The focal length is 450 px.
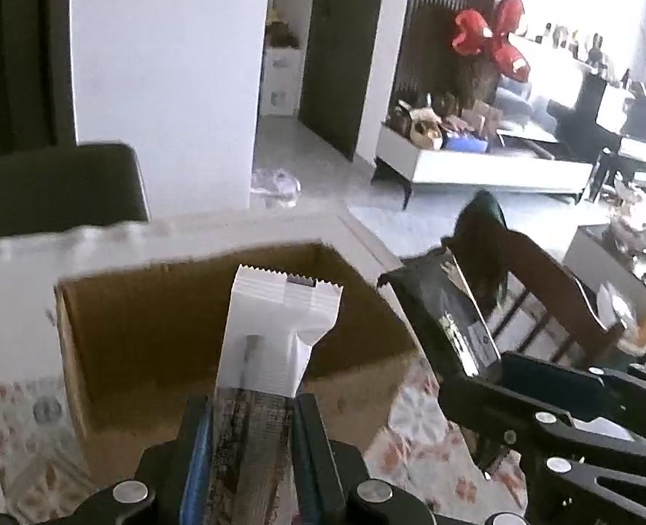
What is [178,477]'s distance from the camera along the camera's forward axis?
0.075 metres

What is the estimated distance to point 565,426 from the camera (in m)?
0.119

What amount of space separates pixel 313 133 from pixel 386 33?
1.148 m

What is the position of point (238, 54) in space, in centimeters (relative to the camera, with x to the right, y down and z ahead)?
(-24.4, -65.8, 128.5)

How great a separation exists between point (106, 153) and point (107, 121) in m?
0.703

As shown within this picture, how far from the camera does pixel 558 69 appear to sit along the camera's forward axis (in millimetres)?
2842

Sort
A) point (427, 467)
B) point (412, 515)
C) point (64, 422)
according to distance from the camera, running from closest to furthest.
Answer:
1. point (412, 515)
2. point (64, 422)
3. point (427, 467)

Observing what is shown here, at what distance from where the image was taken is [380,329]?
345 mm

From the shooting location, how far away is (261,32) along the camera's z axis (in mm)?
1277

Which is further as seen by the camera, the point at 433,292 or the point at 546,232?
the point at 546,232

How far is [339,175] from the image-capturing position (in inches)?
109.98

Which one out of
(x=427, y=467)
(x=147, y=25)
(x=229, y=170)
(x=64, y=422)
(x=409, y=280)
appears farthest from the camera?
(x=229, y=170)

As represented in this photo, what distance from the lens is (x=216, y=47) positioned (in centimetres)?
124.1

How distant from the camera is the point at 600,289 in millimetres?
1610

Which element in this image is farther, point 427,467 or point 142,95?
point 142,95

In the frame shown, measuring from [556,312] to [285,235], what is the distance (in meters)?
0.439

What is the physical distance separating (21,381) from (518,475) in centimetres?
52.6

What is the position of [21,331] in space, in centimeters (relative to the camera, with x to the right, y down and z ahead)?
(-34.2, 7.5, 42.4)

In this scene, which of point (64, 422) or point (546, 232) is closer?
point (64, 422)

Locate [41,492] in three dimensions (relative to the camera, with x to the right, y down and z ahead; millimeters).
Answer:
(-232, 194, 285)

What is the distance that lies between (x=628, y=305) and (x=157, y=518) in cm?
201.8

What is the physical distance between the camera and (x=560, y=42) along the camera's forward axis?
8.808 feet

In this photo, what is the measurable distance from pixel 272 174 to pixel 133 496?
199.4 centimetres
